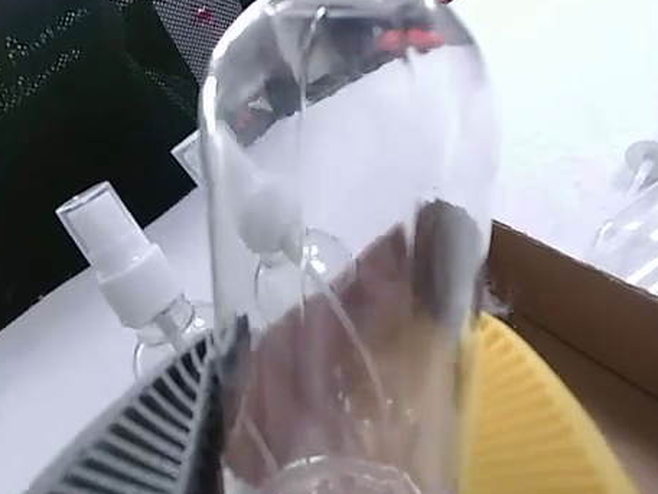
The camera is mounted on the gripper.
The spot at x=270, y=189 and the spot at x=146, y=312: which one is nearer to the camera?
The spot at x=270, y=189.
For this image, determine the depth of the spot at x=419, y=393.
Roughly 10.5 cm.
how far the spot at x=355, y=224 from the spot at x=419, y=393
Roughly 3.0 cm.
When you look at this picture and think about how far things are from the camera, which would you say is nearer, the spot at x=616, y=236 or the spot at x=303, y=351?
The spot at x=303, y=351.
